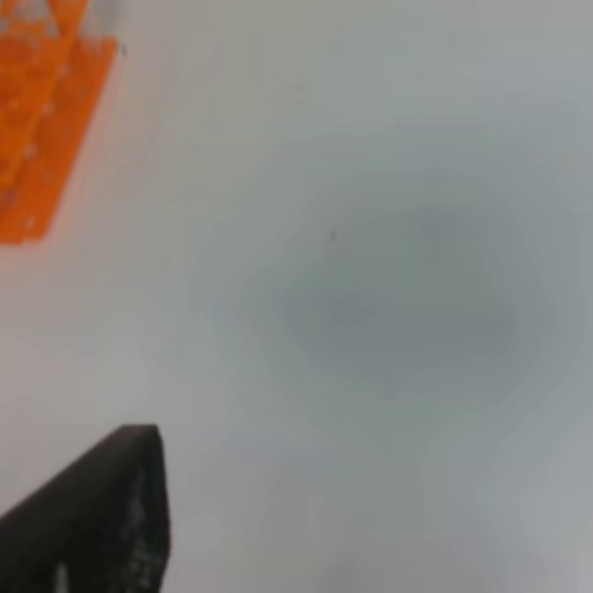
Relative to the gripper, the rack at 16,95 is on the left.
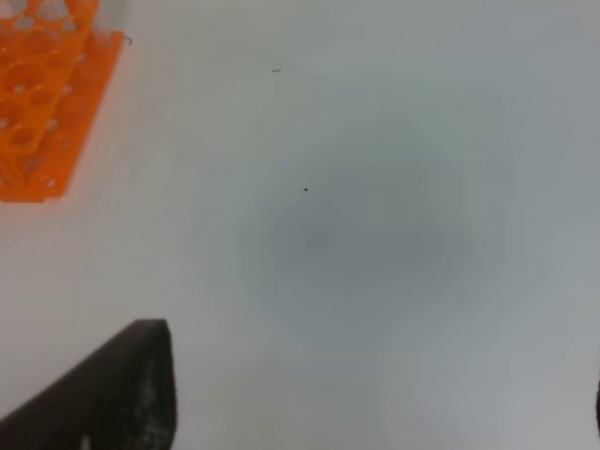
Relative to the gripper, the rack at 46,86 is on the left.
